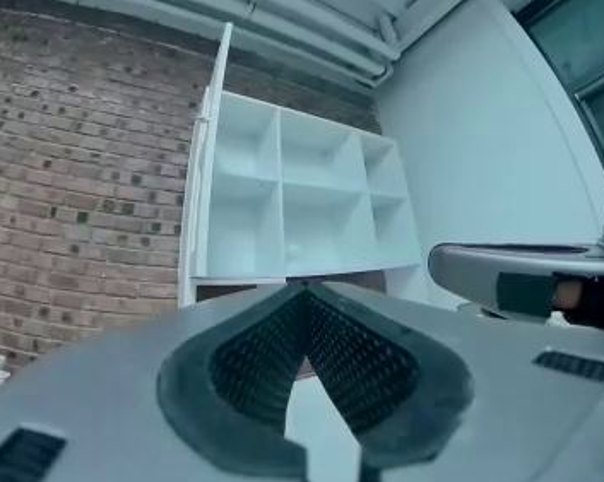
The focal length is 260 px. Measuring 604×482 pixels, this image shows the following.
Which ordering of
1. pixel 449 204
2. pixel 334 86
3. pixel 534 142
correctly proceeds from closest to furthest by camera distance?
pixel 534 142
pixel 449 204
pixel 334 86

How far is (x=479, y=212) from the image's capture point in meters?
1.18

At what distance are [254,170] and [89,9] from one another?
1.26 metres

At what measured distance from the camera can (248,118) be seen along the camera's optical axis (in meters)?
0.95

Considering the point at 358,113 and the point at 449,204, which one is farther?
the point at 358,113

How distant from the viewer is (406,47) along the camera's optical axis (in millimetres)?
1350

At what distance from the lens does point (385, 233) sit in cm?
125.5

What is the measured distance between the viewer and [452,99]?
3.979 feet

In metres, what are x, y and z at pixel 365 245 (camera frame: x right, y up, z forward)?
(0.256, -0.023, 1.062)

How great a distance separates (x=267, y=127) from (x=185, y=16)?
2.580 ft

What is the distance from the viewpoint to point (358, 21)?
133.9 centimetres

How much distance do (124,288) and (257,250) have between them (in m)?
0.50

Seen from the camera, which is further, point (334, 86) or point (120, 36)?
point (334, 86)

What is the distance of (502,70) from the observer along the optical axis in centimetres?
92.9

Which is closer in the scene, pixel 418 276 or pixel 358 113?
pixel 418 276

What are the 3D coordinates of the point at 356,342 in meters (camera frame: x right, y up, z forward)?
(0.018, -0.035, 0.089)

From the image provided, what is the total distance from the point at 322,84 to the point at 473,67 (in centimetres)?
95.4

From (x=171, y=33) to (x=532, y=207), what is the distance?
2010mm

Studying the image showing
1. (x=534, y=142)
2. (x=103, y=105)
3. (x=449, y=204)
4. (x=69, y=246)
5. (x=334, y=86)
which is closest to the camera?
(x=69, y=246)

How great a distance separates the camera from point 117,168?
0.84 m

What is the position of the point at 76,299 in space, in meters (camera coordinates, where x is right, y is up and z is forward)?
(-0.746, -0.250, 0.741)

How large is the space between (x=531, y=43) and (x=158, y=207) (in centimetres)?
187.0

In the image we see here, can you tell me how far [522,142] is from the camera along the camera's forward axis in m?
0.94
